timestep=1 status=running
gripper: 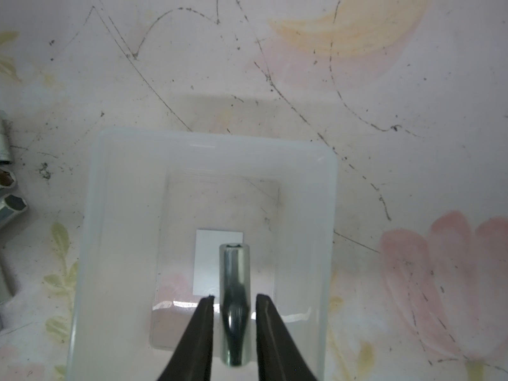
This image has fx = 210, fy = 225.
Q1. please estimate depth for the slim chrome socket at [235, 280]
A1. Approximately 8.6 cm.

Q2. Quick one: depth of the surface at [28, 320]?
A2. Around 15.1 cm.

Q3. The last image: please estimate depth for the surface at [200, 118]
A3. 16.5 cm from the camera.

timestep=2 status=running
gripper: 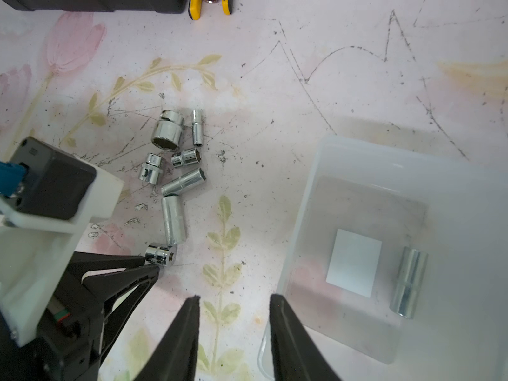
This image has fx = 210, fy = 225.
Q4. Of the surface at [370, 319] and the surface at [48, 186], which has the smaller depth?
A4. It's the surface at [48, 186].

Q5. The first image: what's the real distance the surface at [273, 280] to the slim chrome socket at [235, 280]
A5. It's about 8.4 cm.

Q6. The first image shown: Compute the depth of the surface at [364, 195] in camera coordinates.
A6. Somewhere near 17.2 cm.

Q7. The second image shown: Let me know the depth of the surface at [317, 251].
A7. That's 20.2 cm.

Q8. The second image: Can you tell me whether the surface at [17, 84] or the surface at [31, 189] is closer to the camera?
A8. Looks like the surface at [31, 189].

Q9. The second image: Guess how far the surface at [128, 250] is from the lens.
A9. It's 23.5 cm away.

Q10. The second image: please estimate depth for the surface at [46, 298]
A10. Its depth is about 10.3 cm.

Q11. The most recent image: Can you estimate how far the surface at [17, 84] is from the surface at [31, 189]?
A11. ~38.0 cm

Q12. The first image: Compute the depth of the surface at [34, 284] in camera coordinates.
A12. 15.2 cm or so.

